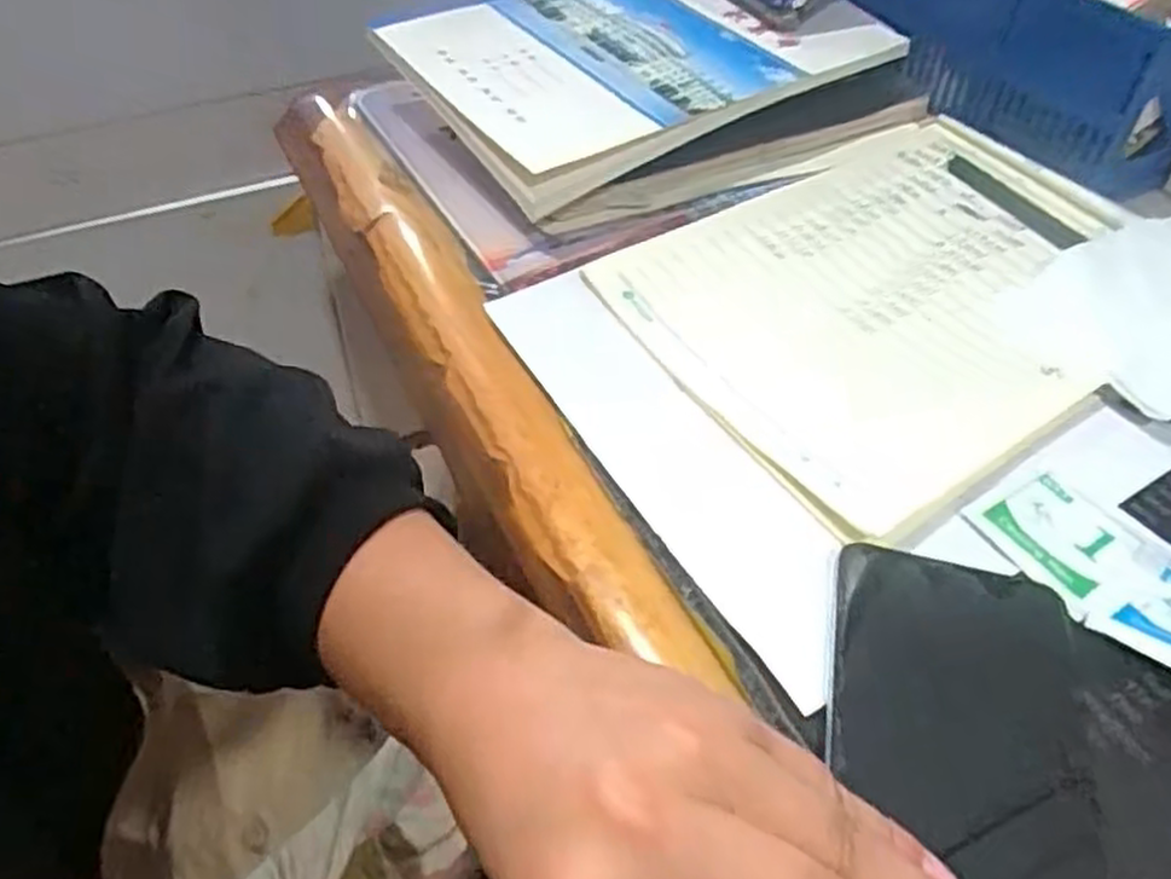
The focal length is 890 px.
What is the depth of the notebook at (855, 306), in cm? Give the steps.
Edges: (729, 435), (1057, 174)
Actual span: about 19.1 cm
Span in pixels = sqrt((1057 - 729)^2 + (435 - 174)^2) = 419 px
Depth = focal length * actual span / span in pixels = 890 * 19.1 / 419 = 40.6 cm
